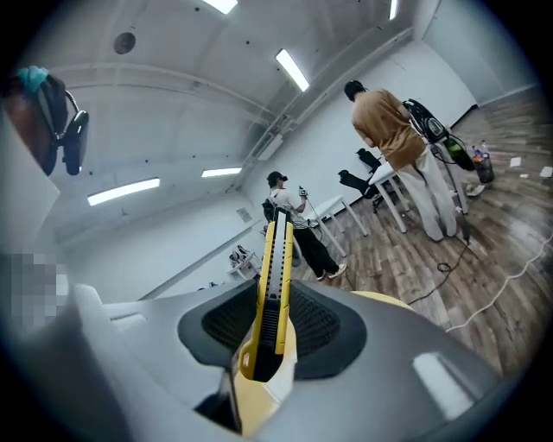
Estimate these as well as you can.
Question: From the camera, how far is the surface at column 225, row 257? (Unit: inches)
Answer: 124.0 in

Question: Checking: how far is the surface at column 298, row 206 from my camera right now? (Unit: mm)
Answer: 1411 mm

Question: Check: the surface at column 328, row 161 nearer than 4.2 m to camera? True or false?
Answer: true

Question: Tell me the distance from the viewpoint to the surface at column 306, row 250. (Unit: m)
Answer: 1.502 m

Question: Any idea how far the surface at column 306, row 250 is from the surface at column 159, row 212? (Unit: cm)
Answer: 323.7 cm

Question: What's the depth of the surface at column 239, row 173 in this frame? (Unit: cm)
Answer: 388.6 cm

